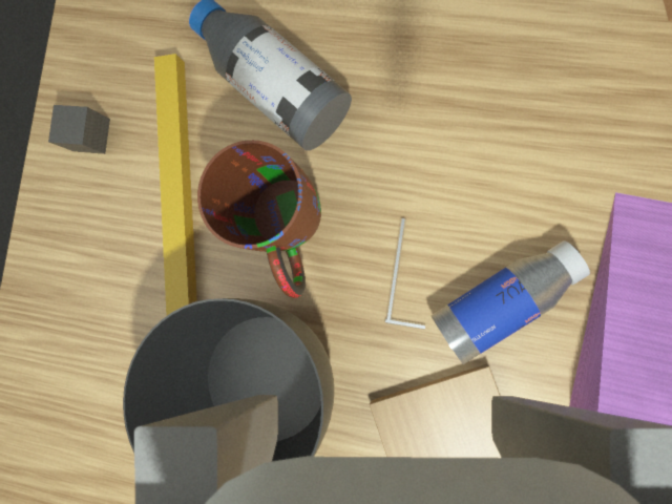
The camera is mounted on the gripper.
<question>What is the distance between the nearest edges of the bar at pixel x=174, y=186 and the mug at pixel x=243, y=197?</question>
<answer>52 mm</answer>
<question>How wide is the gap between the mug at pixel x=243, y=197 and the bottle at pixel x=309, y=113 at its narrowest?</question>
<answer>17 mm</answer>
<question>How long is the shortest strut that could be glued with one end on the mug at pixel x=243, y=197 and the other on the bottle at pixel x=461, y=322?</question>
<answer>96 mm</answer>
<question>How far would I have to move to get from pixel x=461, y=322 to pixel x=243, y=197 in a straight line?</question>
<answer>196 mm</answer>
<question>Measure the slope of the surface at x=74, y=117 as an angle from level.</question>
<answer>0°</answer>
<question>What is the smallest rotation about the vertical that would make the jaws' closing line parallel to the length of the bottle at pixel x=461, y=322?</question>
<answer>33°</answer>
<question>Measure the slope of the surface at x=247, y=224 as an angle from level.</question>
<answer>82°</answer>
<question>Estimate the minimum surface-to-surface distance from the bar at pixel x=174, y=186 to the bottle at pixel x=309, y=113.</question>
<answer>26 mm</answer>
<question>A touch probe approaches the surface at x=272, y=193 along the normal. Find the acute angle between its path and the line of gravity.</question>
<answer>0°</answer>
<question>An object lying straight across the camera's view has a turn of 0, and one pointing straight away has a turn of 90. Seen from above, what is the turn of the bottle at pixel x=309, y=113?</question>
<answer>43°</answer>
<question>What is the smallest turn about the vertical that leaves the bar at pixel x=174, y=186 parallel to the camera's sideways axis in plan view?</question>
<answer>86°</answer>
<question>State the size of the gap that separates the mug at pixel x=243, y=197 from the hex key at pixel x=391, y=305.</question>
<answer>64 mm</answer>
